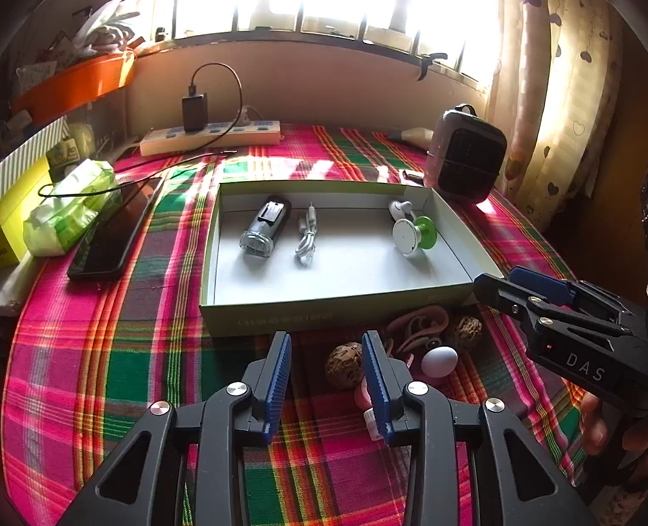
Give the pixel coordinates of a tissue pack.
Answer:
[68, 209]

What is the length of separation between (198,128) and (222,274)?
1.072 ft

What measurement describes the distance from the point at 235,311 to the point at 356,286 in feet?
0.336

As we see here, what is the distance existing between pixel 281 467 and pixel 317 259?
0.162 m

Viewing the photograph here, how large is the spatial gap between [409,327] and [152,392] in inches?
7.03

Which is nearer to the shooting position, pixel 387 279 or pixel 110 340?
pixel 110 340

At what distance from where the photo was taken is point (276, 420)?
7.3 centimetres

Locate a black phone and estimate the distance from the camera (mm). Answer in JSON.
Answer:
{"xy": [114, 234], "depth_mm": 202}

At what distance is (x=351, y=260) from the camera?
0.749 ft

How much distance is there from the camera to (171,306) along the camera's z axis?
17.0 centimetres

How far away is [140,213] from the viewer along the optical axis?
225 mm

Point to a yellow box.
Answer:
(4,222)

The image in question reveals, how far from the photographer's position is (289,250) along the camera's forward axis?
8.83 inches

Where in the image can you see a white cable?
(306,239)

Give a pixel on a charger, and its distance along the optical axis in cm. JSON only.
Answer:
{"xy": [194, 113], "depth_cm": 34.5}

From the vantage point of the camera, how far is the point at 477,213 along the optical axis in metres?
0.345

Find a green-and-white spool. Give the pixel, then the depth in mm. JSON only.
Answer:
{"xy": [413, 236], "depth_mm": 225}

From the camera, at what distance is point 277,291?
19.3 cm

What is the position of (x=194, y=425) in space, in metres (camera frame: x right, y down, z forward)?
(-0.040, 0.050, 0.062)

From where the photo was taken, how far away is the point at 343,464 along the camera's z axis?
0.114 meters

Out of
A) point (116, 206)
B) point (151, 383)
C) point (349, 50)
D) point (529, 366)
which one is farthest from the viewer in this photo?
point (349, 50)

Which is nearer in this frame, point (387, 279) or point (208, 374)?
point (208, 374)

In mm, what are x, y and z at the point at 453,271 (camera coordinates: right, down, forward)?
(128, 8, 237)
